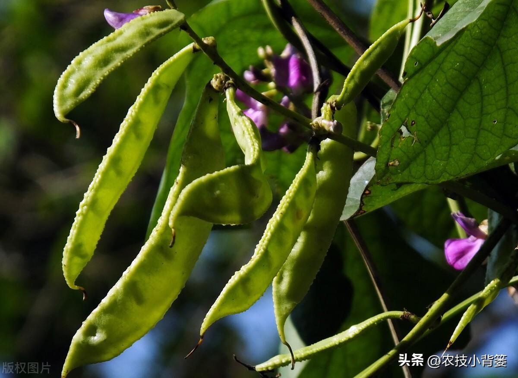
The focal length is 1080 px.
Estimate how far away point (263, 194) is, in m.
0.31
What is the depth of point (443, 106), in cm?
33.3
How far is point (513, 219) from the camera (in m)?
0.37
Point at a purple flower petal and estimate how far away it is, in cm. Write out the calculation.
Location: (298, 75)
Endpoints: (296, 55), (301, 92)
Span in the image = √((301 - 296)² + (92 - 55)²) = 37 px
Actual span ≈ 1.5 cm
Depth = focal length · actual span / span in the image = 1080 · 1.5 / 37 = 43.8 cm
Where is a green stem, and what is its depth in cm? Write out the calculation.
Location: (266, 100)
Endpoints: (182, 28), (373, 155)
Span in the image = √((373 - 182)² + (155 - 28)²) = 229 px
Actual span ≈ 6.9 cm
Depth = focal length · actual span / span in the image = 1080 · 6.9 / 229 = 32.5 cm
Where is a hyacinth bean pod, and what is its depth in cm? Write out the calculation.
Location: (316, 220)
Endpoints: (281, 341), (354, 104)
Span in the image = √((354 - 281)² + (341 - 104)²) = 248 px
Actual span ≈ 7.7 cm
Depth = focal length · actual span / span in the image = 1080 · 7.7 / 248 = 33.5 cm
